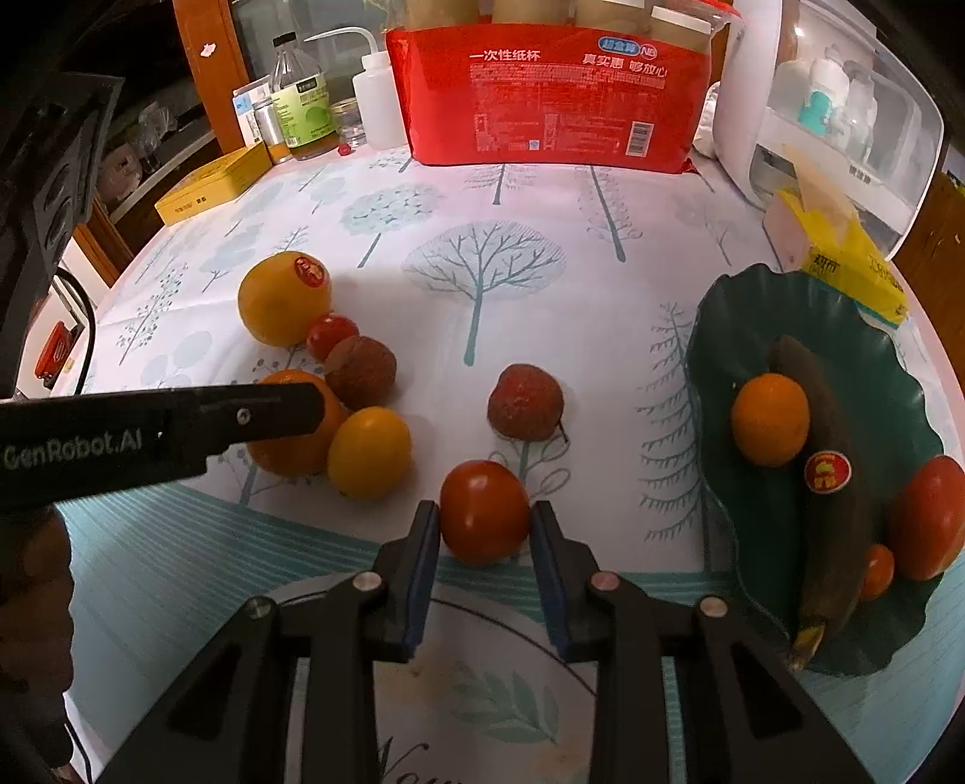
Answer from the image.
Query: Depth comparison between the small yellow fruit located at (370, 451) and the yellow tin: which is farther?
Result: yellow tin
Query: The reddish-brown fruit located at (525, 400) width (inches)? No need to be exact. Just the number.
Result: 1
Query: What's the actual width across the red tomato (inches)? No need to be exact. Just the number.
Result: 1
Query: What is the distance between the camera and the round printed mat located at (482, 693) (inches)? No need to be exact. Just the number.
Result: 4
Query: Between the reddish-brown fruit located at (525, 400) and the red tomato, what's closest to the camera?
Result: red tomato
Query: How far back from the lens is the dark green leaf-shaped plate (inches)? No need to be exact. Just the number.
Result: 7
